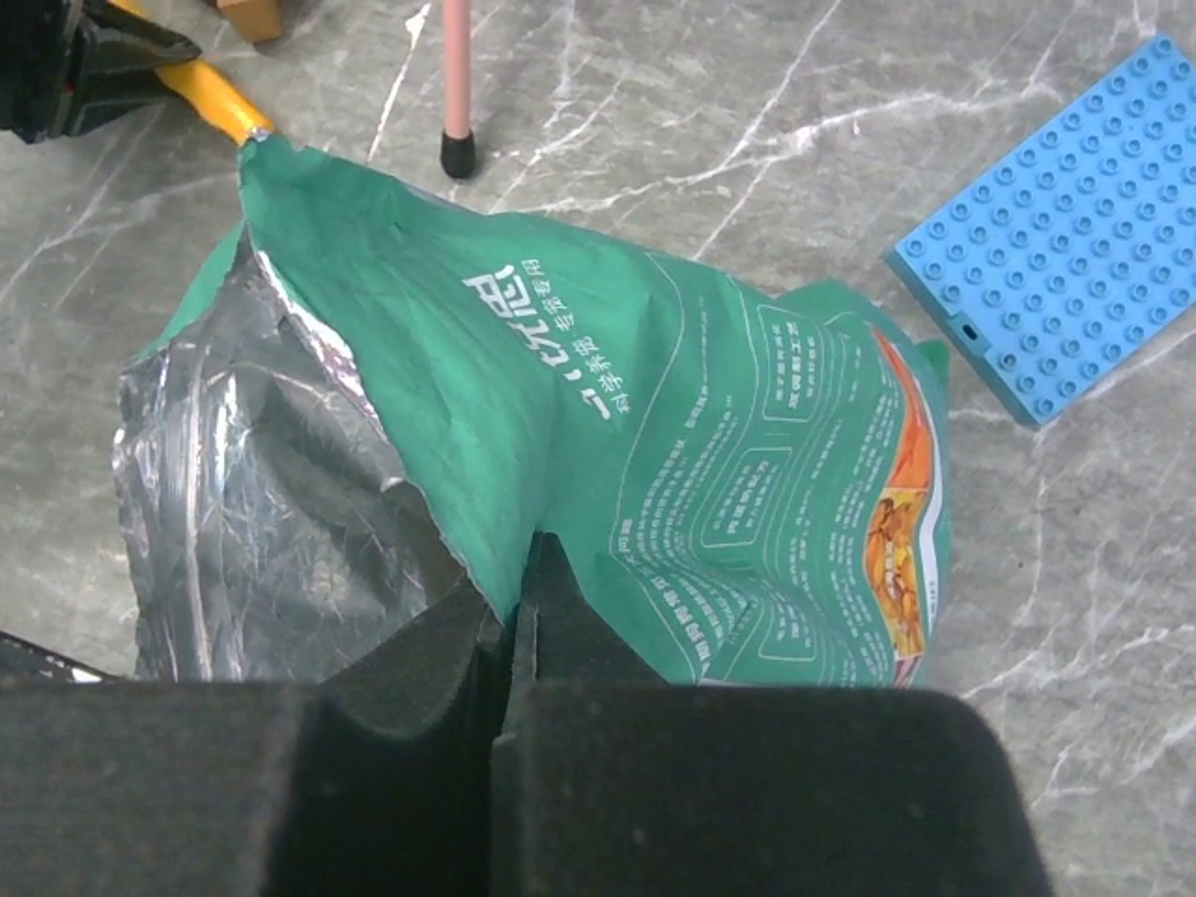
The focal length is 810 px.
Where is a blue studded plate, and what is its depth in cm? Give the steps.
Pixel: (1103, 225)
Opposite edges: (1024, 141), (1171, 322)
Size in the image = sqrt((1171 - 1024)**2 + (322 - 141)**2) = 233 px
Physical size ~ 12.7 cm
Distance = focal length * physical size / size in the image = 810 * 12.7 / 233 = 44.2 cm
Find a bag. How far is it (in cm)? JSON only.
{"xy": [645, 432], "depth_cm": 16.2}
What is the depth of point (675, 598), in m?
0.162
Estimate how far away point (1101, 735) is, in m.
0.456
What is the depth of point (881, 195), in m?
0.464
